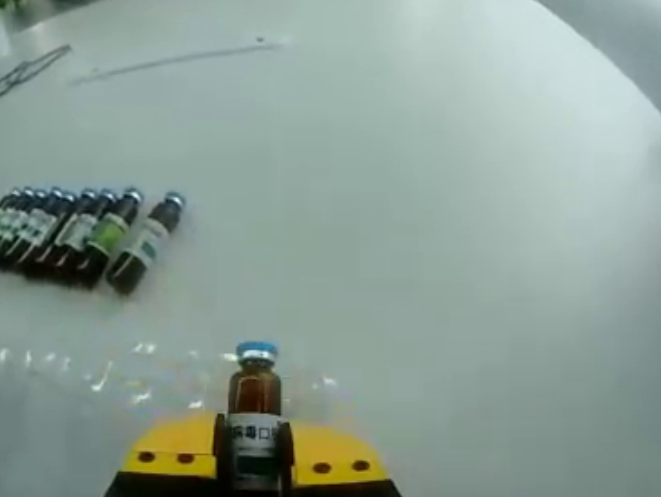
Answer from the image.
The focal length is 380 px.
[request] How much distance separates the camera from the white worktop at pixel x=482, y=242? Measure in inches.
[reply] 8.0 in
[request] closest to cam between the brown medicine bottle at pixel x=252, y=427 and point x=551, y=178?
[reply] the brown medicine bottle at pixel x=252, y=427
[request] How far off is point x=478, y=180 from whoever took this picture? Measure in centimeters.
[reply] 23.4 cm
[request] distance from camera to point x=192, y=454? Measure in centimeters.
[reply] 8.1 cm
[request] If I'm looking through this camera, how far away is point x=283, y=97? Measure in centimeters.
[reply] 30.6 cm
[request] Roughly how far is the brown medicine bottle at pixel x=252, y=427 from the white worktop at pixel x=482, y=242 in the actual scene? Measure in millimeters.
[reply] 158 mm
